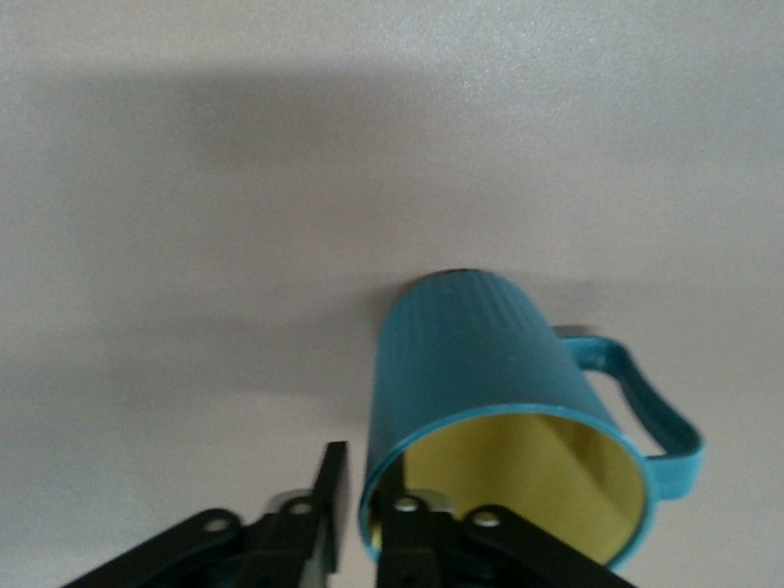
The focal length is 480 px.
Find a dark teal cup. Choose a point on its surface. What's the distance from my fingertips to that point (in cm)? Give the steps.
Where the fingertips would meet: pixel (363, 468), depth ≈ 16.4 cm
Dark teal cup: pixel (488, 409), depth ≈ 11.5 cm
Ahead = object depth - fingertip depth = 11.5 - 16.4 = -4.9 cm
Right of the fingertips ≈ 3.3 cm
Down from the fingertips ≈ -3.2 cm
Straight-line distance = sqrt(ahead^2 + right^2 + down^2) = sqrt((-4.9)^2 + 3.3^2 + (-3.2)^2) = 6.7 cm
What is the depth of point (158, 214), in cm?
18.4
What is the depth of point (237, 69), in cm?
16.4
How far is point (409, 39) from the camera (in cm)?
16.2
